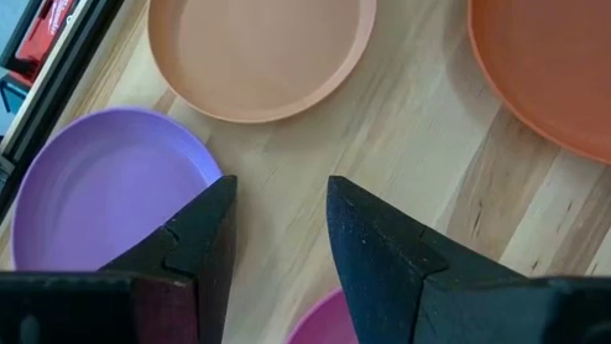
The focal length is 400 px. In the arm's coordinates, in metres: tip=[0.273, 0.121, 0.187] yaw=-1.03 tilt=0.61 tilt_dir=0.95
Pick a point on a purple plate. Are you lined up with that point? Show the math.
Purple plate: pixel (105, 189)
Spot straight below the gripper: (338, 203)
Error right in the image ≈ -0.195 m
Error up in the image ≈ 0.012 m
Image right, in the arm's axes = (cos(yaw), sin(yaw)) = (cos(-1.03), sin(-1.03)) = (0.515, -0.857)
Image up, in the arm's axes = (-sin(yaw), cos(yaw)) = (0.857, 0.515)
Move = error right × image right + error up × image up = -0.195 × (0.515, -0.857) + 0.012 × (0.857, 0.515) = (-0.090, 0.173) m
Goal = tip + move = (0.273, 0.121) + (-0.090, 0.173) = (0.183, 0.294) m
Length of the move = √((-0.090)² + 0.173²) = 0.195 m
Lined up (within 0.02 m)? 0.195 ≥ 0.02, so no
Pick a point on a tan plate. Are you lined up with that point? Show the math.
Tan plate: pixel (265, 9)
Spot straight below the gripper: (338, 203)
Error right in the image ≈ -0.052 m
Error up in the image ≈ 0.160 m
Image right, in the arm's axes = (cos(yaw), sin(yaw)) = (cos(-1.03), sin(-1.03)) = (0.515, -0.857)
Image up, in the arm's axes = (-sin(yaw), cos(yaw)) = (0.857, 0.515)
Move = error right × image right + error up × image up = -0.052 × (0.515, -0.857) + 0.160 × (0.857, 0.515) = (0.110, 0.127) m
Goal = tip + move = (0.273, 0.121) + (0.110, 0.127) = (0.383, 0.248) m
Length of the move = √(0.110² + 0.127²) = 0.168 m
Lined up (within 0.02 m)? 0.168 ≥ 0.02, so no
